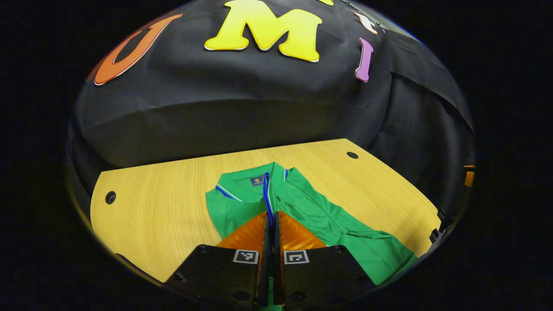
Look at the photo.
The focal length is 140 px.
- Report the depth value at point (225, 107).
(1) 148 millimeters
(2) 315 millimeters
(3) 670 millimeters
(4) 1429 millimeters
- 2
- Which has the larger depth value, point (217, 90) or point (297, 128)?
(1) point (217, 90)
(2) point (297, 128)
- 2
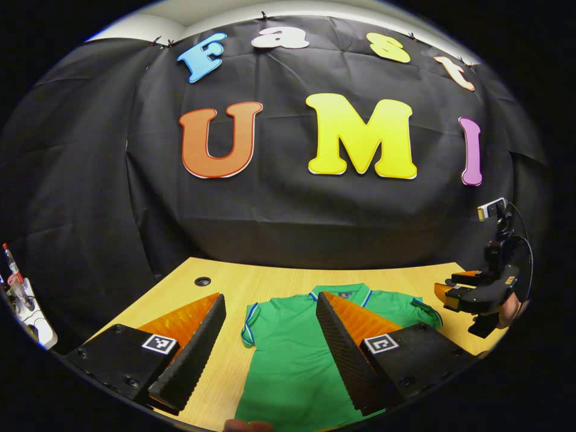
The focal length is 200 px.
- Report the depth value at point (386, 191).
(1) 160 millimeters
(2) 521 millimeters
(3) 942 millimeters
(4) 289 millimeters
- 2
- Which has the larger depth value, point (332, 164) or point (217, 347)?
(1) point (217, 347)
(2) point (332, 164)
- 2
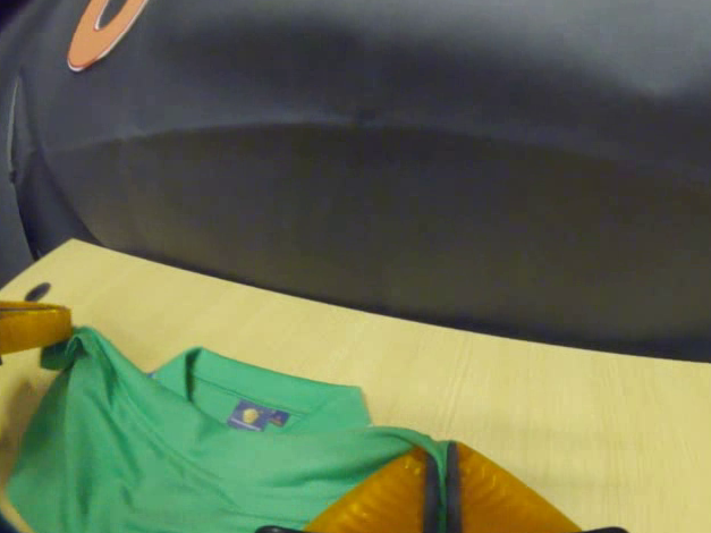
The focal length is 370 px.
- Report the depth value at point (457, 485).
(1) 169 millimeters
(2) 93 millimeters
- 2
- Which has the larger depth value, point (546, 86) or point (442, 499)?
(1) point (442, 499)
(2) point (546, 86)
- 2
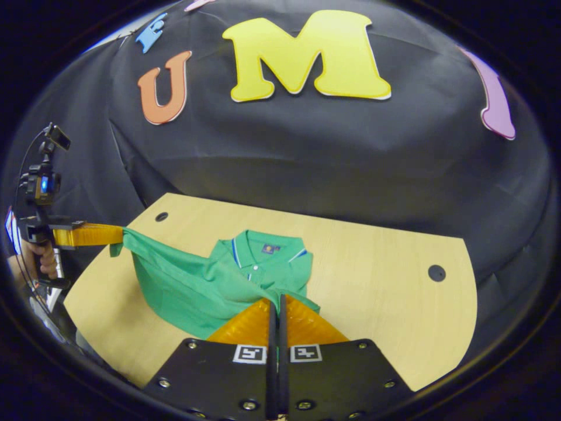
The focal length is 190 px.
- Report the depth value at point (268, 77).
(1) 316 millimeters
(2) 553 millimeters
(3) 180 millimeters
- 1
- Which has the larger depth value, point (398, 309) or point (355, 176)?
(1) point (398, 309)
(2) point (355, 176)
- 2
